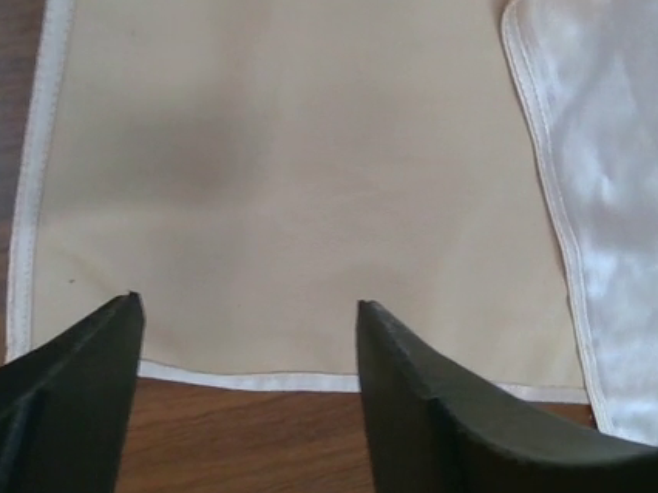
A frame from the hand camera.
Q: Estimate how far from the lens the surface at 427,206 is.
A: 24.0 centimeters.
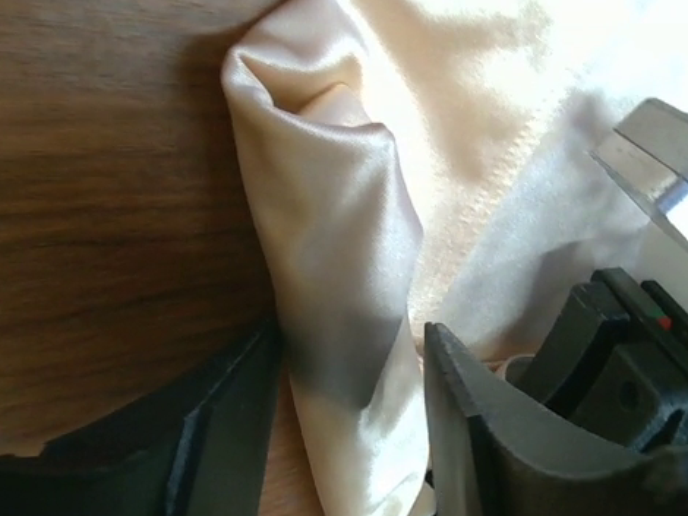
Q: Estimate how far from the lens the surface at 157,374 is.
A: 14.2 centimeters.
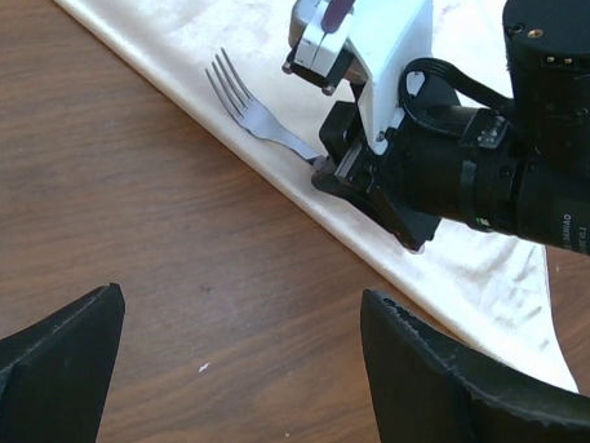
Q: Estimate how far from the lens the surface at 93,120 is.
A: 30.0 centimeters.
